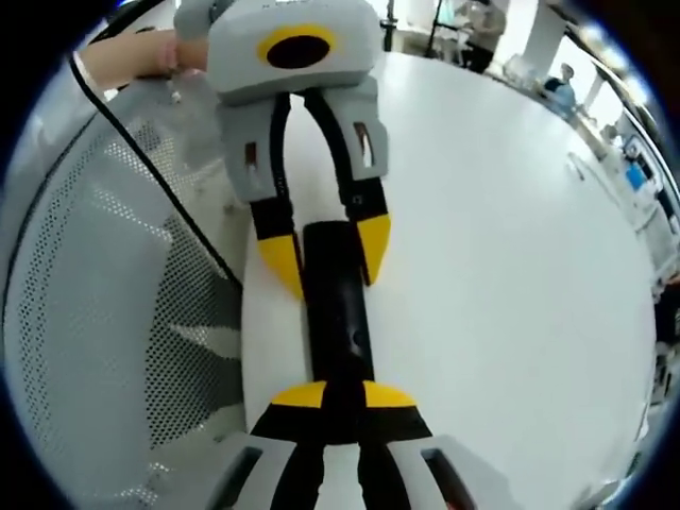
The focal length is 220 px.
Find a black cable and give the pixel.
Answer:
(160,181)

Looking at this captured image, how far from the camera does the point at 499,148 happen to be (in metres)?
0.230

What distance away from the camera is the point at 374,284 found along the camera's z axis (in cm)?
15.7

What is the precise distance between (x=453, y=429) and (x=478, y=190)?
0.734 feet

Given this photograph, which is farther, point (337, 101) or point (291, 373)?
point (291, 373)

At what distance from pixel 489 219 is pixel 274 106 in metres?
0.204

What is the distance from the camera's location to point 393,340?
0.472 feet

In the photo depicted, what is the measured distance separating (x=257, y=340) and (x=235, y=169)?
0.109 meters

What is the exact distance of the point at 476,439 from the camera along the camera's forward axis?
0.114 meters

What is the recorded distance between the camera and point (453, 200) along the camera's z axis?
187mm

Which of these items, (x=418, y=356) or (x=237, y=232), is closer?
(x=418, y=356)

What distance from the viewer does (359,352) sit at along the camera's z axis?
0.129 meters

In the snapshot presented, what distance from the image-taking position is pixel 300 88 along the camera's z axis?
0.266 ft

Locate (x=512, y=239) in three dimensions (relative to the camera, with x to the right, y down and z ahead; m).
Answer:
(0.169, -0.034, 0.175)

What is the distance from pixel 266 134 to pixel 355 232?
0.078 m

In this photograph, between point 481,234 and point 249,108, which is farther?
point 481,234

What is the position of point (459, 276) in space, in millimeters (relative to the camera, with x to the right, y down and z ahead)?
(92, 3, 160)

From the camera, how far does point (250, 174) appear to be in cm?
10.5
